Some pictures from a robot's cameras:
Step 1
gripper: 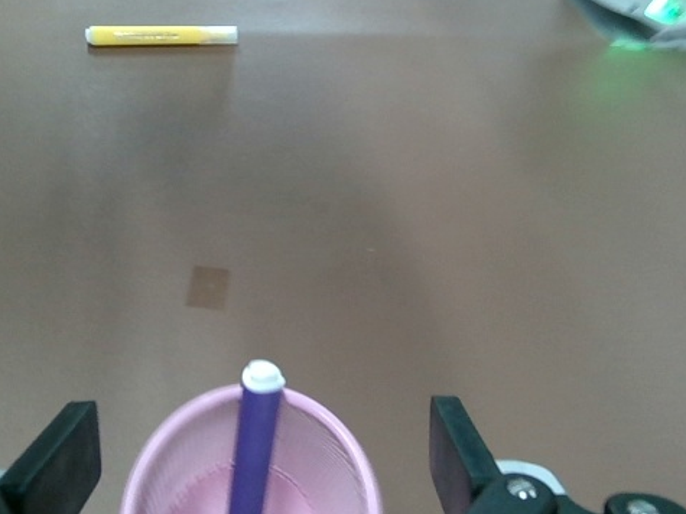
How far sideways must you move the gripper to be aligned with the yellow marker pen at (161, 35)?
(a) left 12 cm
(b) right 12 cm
a
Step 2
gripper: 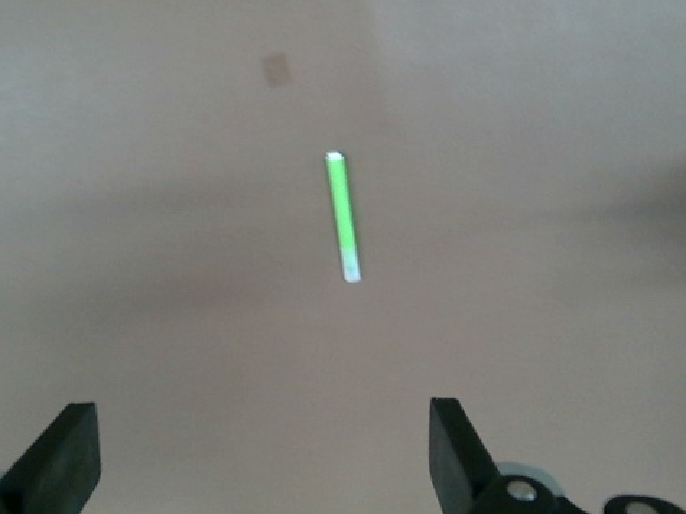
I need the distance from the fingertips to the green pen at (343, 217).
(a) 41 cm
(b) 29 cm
a
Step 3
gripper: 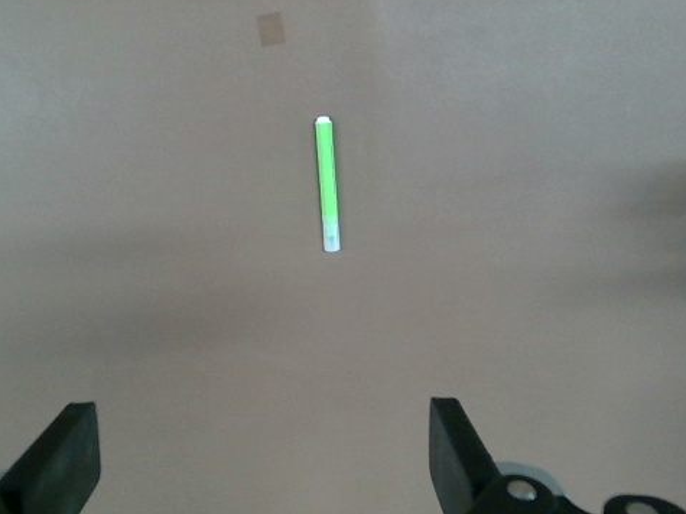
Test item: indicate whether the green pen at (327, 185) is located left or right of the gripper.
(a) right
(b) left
a
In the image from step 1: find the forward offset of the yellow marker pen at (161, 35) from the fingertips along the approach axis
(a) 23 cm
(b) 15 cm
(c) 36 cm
c
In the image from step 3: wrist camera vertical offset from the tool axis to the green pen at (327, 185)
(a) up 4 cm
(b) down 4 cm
a
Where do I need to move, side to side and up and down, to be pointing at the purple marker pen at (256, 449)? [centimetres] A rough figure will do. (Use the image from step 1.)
Left 0 cm, down 2 cm
